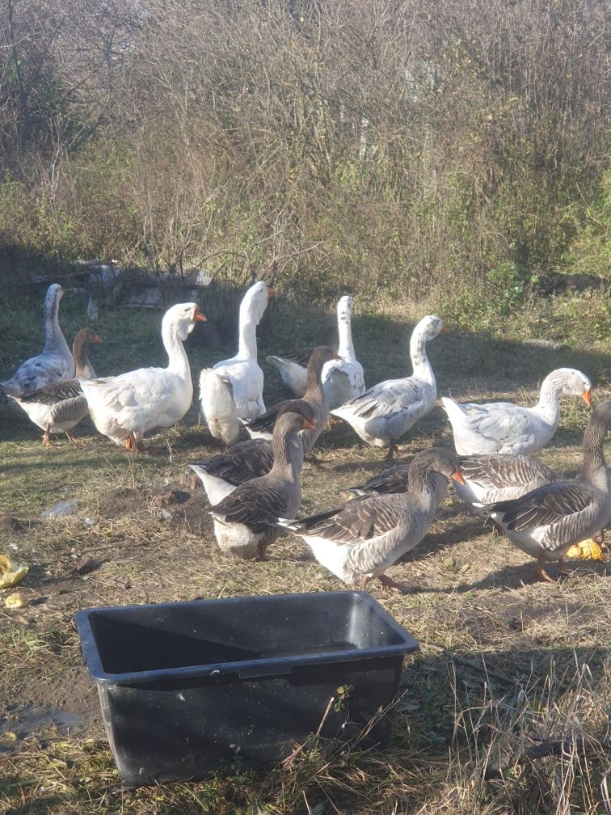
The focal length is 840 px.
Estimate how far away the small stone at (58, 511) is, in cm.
630.5
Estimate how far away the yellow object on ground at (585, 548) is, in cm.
587.5
